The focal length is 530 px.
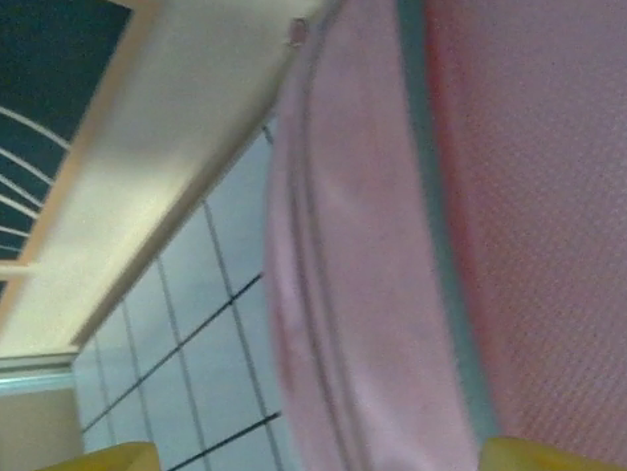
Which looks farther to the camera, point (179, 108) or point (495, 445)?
point (179, 108)

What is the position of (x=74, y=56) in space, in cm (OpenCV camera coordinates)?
(-15.1, -11.3, 33.6)

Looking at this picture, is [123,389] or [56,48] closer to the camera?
[56,48]

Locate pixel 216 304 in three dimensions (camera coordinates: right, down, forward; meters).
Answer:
(-0.082, 0.059, 0.442)

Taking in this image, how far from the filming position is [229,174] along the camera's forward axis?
0.438 meters

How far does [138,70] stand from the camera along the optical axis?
361mm

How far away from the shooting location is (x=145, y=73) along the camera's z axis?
364 millimetres

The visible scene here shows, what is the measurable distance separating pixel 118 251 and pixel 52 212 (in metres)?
0.098

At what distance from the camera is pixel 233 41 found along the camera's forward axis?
365mm

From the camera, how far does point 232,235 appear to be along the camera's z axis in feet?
1.409

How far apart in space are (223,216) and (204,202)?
0.035 m

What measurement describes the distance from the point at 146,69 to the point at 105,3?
0.055 metres

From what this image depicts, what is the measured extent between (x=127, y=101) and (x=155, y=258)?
0.194 m

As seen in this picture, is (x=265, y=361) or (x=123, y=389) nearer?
(x=265, y=361)

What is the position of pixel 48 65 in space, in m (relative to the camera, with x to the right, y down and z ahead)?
(-0.168, -0.107, 0.335)

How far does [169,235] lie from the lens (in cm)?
51.3

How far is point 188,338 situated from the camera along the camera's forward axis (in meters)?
0.476

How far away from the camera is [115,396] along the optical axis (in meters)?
0.591

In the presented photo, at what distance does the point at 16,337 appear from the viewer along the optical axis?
65.1cm

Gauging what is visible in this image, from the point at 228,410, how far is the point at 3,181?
0.255 meters

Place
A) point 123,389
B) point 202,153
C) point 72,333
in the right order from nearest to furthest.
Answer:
point 202,153 → point 123,389 → point 72,333

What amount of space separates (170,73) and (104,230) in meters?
0.202

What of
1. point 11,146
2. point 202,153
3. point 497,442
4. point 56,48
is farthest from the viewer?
point 202,153
